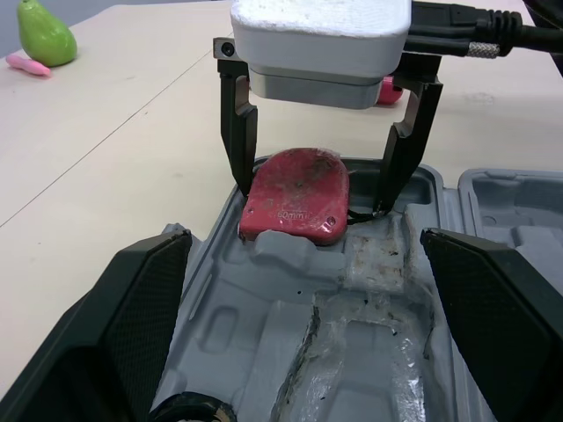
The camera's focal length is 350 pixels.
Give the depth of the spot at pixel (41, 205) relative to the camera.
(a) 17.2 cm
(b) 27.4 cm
(b)
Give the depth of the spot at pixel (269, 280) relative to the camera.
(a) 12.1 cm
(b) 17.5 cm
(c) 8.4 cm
(b)
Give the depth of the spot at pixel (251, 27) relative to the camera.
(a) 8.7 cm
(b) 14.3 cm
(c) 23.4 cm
(a)
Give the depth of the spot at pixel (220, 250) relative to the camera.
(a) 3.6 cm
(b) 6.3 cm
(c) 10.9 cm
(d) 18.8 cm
(d)
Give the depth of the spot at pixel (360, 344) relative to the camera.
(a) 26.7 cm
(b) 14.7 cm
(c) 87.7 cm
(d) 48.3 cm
(b)
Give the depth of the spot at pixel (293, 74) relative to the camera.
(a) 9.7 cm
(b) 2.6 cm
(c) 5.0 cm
(a)
